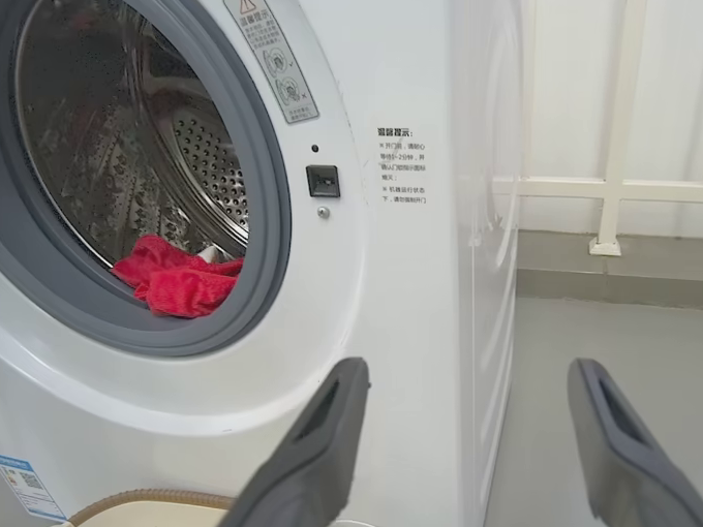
checking depth order, the point at (458, 394) or the point at (227, 374) nearer the camera?
the point at (458, 394)

farther from camera: the point at (684, 457) than the point at (346, 376)?
yes

closer one? the point at (52, 332) / the point at (488, 71)
the point at (488, 71)

depth of the point at (56, 478)
64.1 centimeters

Find the distance between the point at (684, 457) and the point at (56, 478).
83.6 centimeters

